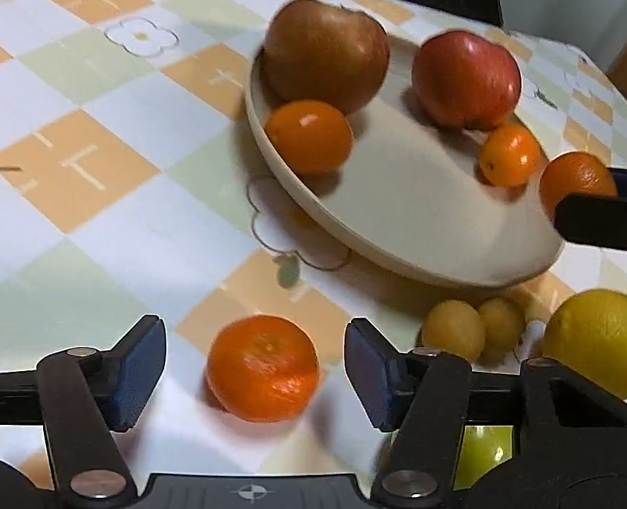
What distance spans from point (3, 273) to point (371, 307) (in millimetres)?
148

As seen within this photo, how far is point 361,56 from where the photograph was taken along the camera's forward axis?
24.2cm

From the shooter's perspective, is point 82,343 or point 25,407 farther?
point 82,343

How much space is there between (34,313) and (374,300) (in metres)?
0.137

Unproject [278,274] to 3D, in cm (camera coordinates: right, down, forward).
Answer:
(-1.4, 0.8, 21.7)

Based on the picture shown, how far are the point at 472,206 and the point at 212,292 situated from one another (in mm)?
158

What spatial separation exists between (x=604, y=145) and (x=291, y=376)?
405 mm

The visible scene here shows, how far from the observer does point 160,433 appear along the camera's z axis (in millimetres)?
161

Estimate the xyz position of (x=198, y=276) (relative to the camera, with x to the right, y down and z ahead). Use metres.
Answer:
(-0.044, 0.009, 0.202)

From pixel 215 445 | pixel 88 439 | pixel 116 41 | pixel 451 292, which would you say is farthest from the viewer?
pixel 116 41

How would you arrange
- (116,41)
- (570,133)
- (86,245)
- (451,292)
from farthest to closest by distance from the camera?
(570,133), (116,41), (451,292), (86,245)

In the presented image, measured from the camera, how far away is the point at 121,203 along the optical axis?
206mm

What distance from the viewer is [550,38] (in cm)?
131.0

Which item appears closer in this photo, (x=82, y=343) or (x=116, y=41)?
(x=82, y=343)

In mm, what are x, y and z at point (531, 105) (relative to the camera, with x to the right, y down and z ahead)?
(187, -121, 411)

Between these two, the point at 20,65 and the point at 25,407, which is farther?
the point at 20,65

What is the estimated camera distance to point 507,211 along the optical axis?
0.968ft

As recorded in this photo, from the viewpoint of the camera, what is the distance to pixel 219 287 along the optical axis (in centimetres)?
20.2

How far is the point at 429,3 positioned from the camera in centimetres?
117.2

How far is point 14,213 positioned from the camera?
0.183 m

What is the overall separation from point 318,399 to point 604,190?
136 millimetres

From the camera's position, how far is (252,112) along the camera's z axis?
0.228 meters

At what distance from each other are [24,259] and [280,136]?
0.119 m
